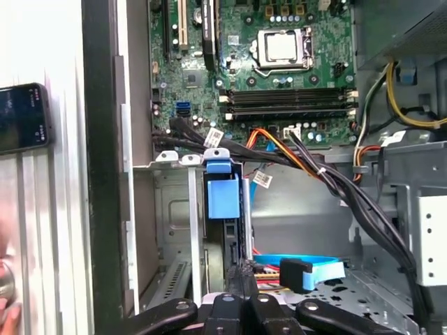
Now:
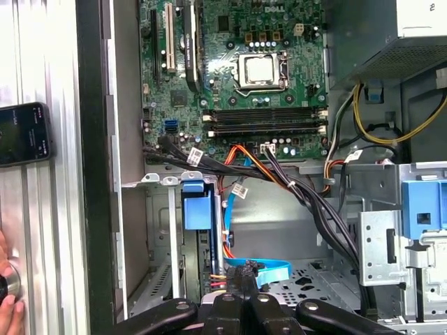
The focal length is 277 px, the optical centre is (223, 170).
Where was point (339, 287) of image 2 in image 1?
[377, 288]
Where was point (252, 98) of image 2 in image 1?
[273, 79]
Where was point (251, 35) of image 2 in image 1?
[272, 8]
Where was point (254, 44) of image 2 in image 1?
[275, 18]
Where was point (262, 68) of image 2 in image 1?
[284, 45]
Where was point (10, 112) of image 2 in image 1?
[5, 94]
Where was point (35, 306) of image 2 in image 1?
[31, 310]
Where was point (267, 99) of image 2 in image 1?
[289, 79]
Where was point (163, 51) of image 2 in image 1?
[174, 26]
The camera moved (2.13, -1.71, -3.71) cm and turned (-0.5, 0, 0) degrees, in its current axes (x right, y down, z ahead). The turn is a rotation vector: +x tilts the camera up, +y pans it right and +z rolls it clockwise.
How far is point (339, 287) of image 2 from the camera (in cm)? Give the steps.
In image 1: (377, 288)
Lens distortion: small
Without the rotation = (377, 288) rotated by (0.5, 0, 0) degrees = (376, 285)
Disparity in x = 376 − 339 = 37 px
Pixels from centre = 376 − 223 = 153 px
Depth = (focal length × move right − pixels from centre × move ahead) ÷ disparity = (277 × 2.13 − 153 × (-3.71)) ÷ 37 = (590.01 − (-567.63)) ÷ 37 = 1157.64 ÷ 37 = 31.3 cm
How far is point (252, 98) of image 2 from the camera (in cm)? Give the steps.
In image 1: (273, 79)
Lens distortion: small
Without the rotation = (273, 79) rotated by (0.5, 0, 0) degrees = (273, 76)
Disparity in y = 76 − 98 = -22 px
Pixels from centre = 76 − 170 = -94 px
Depth = (focal length × move down − pixels from centre × move ahead) ÷ disparity = (277 × (-1.71) − (-94) × (-3.71)) ÷ (-22) = (-473.67 − 348.74) ÷ (-22) = -822.41 ÷ (-22) = 37.4 cm
